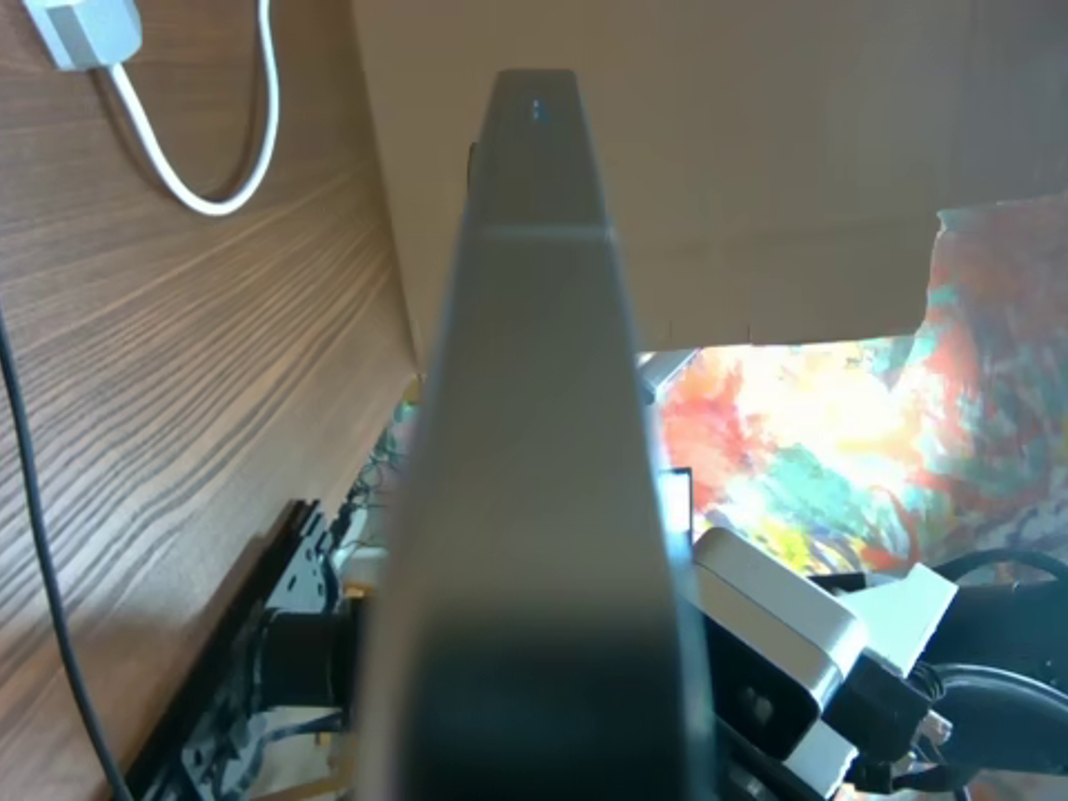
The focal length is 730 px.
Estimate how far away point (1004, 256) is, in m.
2.14
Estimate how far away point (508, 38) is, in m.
0.78
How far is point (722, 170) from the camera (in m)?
0.82
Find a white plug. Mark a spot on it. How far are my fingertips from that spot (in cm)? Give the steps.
Where the fingertips would meet: at (527, 658), depth: about 9.5 cm
White plug: at (85, 36), depth: about 35.5 cm
Ahead = object depth - fingertip depth = 35.5 - 9.5 = 26.0 cm
Right of the fingertips: about -22.2 cm
Down from the fingertips: about -21.6 cm
Distance = sqrt(ahead^2 + right^2 + down^2) = sqrt(26.0^2 + (-22.2)^2 + (-21.6)^2) = 40.4 cm
